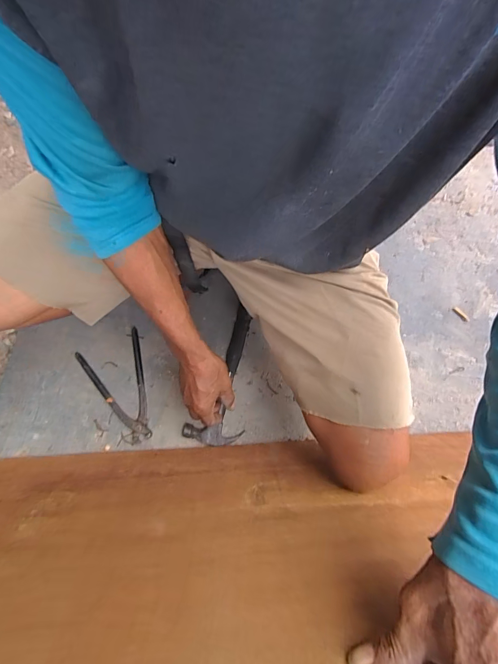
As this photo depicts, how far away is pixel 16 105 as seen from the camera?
0.838ft

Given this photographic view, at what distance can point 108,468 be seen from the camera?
1.898 feet

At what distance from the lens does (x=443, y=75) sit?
18.7cm

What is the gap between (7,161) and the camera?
841mm

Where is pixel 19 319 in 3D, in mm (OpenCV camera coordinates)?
(-300, -16, 453)

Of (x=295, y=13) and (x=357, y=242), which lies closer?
(x=295, y=13)

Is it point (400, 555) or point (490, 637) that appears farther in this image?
point (400, 555)

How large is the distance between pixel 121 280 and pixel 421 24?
14.08 inches

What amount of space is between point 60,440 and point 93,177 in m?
0.530

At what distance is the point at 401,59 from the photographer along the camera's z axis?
0.167m

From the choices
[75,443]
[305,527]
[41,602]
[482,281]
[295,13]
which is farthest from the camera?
[482,281]

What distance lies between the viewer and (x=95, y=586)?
1.064 ft

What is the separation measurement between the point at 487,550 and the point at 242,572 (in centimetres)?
22.5

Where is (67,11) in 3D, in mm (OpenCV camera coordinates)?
(-89, -158, 171)

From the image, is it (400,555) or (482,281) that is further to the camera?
(482,281)

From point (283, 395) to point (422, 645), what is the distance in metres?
0.469

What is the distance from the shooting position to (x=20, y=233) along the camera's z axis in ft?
1.389

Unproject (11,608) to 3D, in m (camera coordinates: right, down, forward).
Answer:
(-0.210, 0.245, 0.307)

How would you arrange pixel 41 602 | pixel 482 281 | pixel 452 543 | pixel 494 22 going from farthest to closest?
pixel 482 281 → pixel 41 602 → pixel 452 543 → pixel 494 22

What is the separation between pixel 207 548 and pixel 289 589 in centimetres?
10.4

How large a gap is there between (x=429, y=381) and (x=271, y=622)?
56.8cm

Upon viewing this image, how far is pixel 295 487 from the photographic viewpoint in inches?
19.26

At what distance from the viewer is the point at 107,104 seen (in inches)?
8.56
